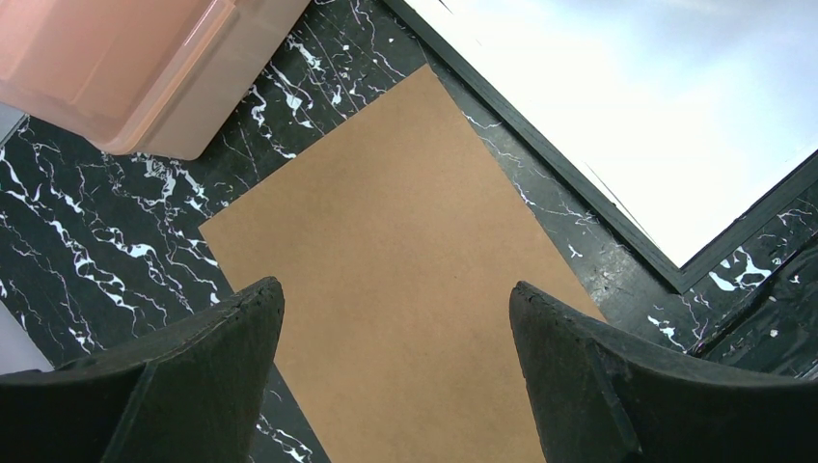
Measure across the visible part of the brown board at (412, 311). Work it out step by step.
Actual size ≈ 30.1 cm
Edges: (293, 394), (539, 225)
Size in pixels = √((539 − 293)² + (394 − 225)²) = 298 px
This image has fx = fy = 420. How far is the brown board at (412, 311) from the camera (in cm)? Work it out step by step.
Depth = focal length × actual size ÷ size in pixels = 420 × 30.1 ÷ 298 = 42.4 cm
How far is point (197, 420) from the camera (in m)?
0.086
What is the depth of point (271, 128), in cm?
44.9
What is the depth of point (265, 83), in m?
0.453
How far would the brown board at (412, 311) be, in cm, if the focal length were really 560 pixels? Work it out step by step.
Depth = focal length × actual size ÷ size in pixels = 560 × 30.1 ÷ 298 = 56.6 cm
